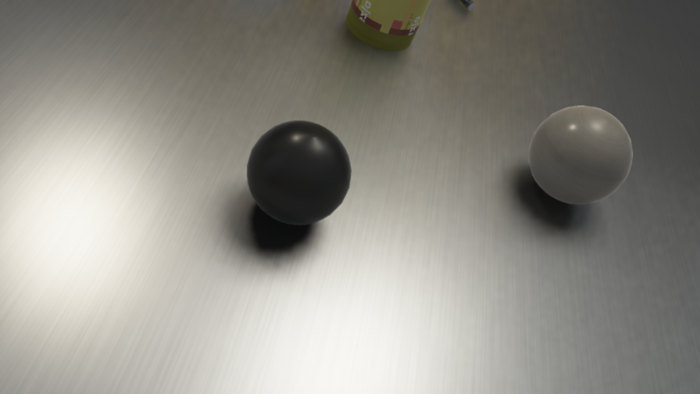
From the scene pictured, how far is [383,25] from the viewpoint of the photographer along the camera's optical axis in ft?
1.68

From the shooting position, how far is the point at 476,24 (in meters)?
0.60

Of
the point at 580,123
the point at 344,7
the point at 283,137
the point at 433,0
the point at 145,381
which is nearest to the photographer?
the point at 145,381

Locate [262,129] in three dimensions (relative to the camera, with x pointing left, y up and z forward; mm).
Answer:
(55, 43, 419)

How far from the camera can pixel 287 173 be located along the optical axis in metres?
0.33

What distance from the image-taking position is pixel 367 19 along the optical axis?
0.51 m

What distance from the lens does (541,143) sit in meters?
0.44

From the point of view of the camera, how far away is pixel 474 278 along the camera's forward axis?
15.39 inches

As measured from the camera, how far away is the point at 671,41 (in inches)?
28.40

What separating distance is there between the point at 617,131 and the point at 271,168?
0.755 feet

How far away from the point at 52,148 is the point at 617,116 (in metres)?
0.45

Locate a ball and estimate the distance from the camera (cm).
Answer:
(298, 172), 33.4 cm

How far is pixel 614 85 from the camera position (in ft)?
2.00

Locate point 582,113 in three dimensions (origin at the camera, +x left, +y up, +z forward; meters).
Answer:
(-0.150, 0.054, 0.431)

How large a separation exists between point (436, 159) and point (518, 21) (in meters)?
0.25

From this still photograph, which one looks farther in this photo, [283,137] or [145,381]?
[283,137]

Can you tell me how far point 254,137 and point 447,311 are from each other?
0.16 m

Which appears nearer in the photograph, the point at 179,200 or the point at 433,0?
the point at 179,200
